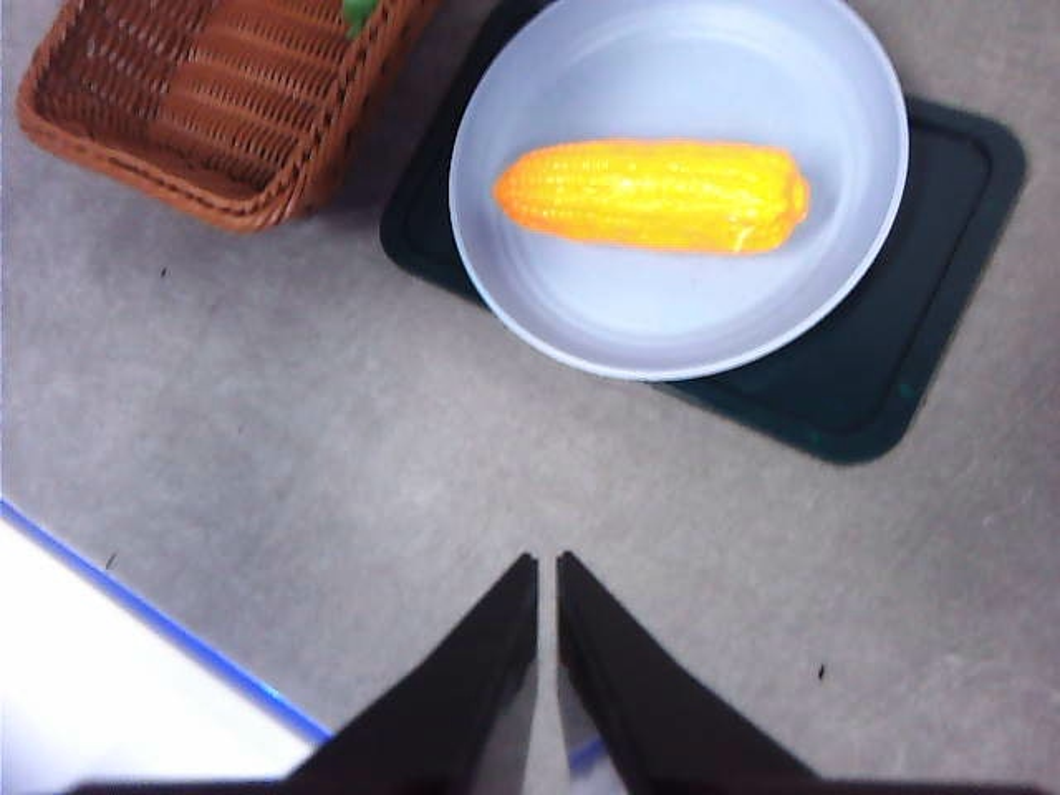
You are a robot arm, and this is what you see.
1. Which sits further from the lens, the corn or the plate?
plate
2. Grasp planning: width of the corn (cm)?
4.4
3. How much distance separates the camera from the basket (cm)?
43.1
